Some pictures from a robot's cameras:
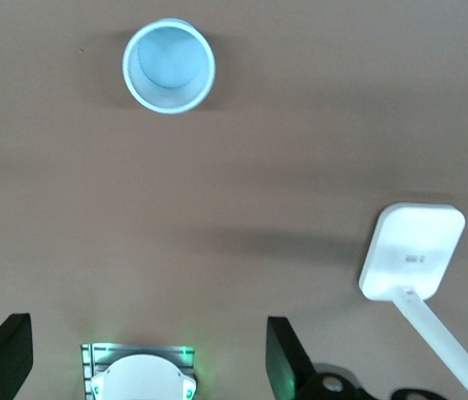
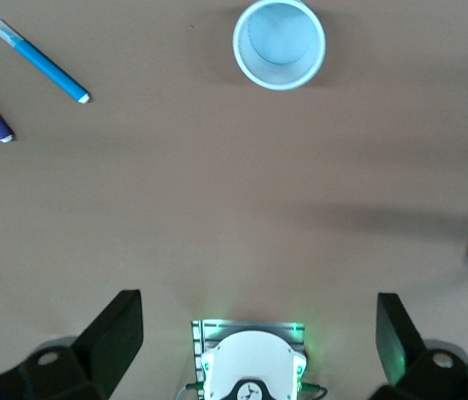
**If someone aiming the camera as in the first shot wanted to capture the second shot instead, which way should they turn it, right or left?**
left

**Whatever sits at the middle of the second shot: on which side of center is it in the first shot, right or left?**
left

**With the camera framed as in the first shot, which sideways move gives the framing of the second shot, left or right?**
left

